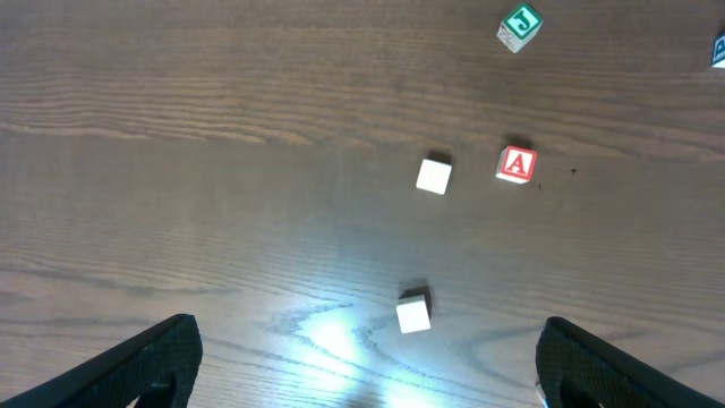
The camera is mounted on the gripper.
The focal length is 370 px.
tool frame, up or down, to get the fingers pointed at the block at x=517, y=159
down
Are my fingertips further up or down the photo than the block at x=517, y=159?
down
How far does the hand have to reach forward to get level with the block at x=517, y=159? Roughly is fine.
28 centimeters
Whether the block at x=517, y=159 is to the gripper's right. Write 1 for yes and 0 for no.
1
